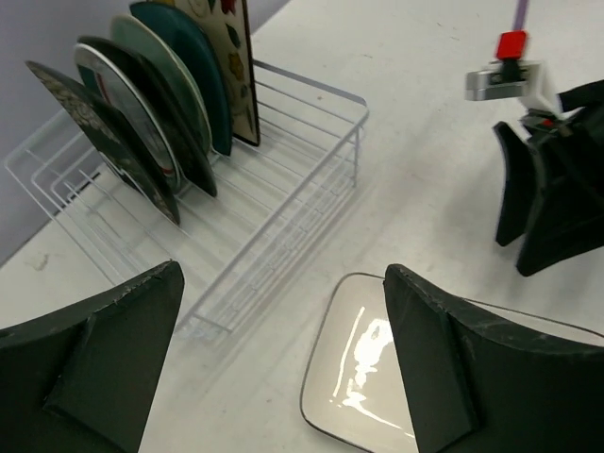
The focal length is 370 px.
To centre the dark floral plate at (108, 129), which direction would be productive to pan, right or left?
Left.
If arms enter from the left and right edges of the photo and the nearer arm always does the grasp, should the left arm take the dark floral plate at (108, 129)?
Yes.
